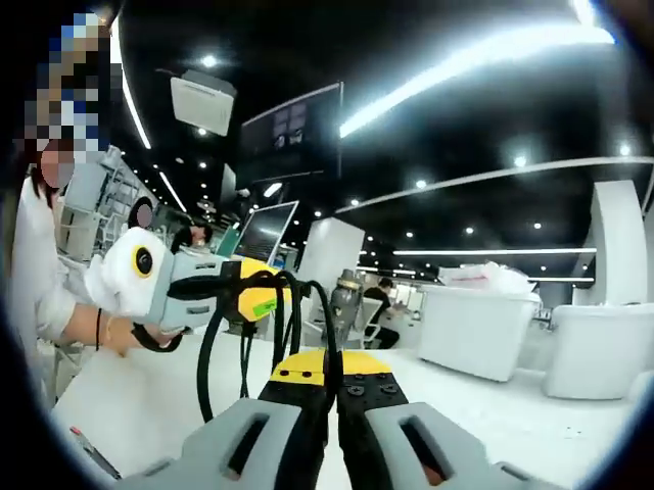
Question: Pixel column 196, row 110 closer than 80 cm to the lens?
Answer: No

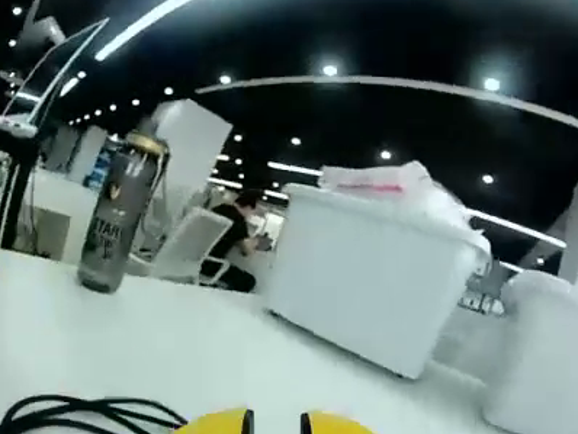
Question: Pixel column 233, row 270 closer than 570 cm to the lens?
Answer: Yes

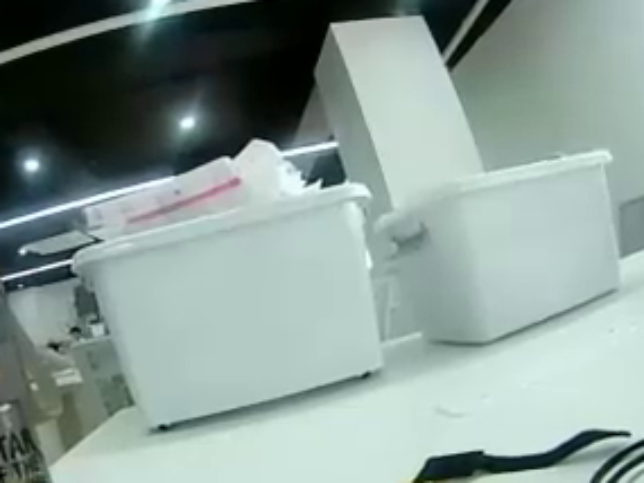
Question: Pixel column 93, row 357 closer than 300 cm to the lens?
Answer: Yes

